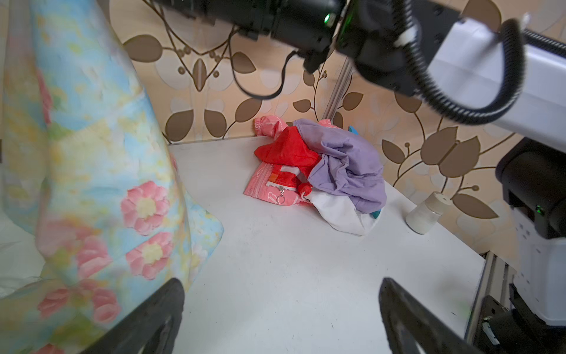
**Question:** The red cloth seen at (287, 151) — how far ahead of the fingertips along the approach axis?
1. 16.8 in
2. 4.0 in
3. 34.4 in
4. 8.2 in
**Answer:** 1.

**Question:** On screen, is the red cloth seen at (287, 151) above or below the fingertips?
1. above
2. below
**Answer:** 1.

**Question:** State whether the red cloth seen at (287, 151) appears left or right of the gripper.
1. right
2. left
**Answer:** 1.

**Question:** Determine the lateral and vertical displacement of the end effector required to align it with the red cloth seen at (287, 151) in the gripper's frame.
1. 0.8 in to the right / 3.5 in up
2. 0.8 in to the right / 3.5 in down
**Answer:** 2.

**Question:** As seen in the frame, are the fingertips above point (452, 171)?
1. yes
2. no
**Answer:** 2.

